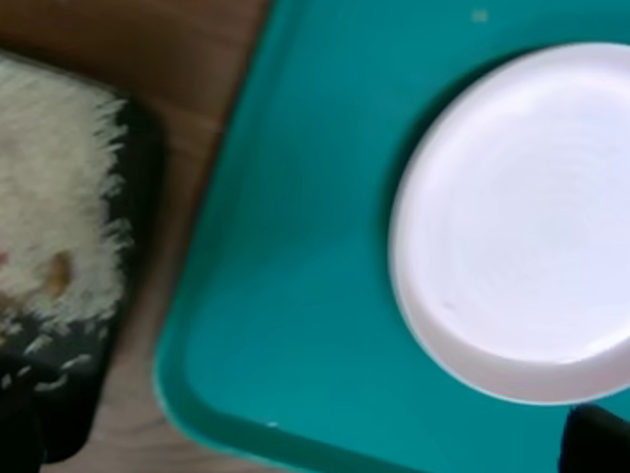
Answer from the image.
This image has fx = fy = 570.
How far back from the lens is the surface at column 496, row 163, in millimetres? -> approximately 288 mm
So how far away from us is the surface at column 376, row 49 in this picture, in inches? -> approximately 10.6 in
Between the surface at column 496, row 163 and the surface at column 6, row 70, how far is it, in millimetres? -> approximately 240 mm
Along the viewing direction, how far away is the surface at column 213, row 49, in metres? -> approximately 0.267 m
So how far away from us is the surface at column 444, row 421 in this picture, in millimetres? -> approximately 330 mm
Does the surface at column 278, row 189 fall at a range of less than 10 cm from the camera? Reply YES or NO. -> NO
